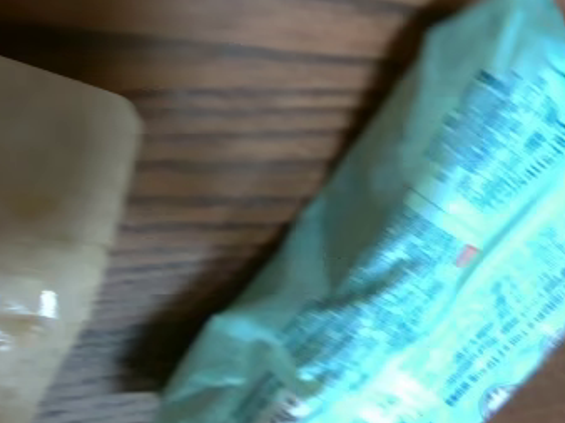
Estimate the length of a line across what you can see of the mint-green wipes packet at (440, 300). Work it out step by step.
Actual size ≈ 6.3 cm
Opposite edges: (312, 203), (532, 370)
Size in the image = √((532 − 312)² + (370 − 203)²) = 276 px
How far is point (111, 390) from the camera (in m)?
0.127
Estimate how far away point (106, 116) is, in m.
0.095
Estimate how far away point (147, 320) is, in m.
0.121
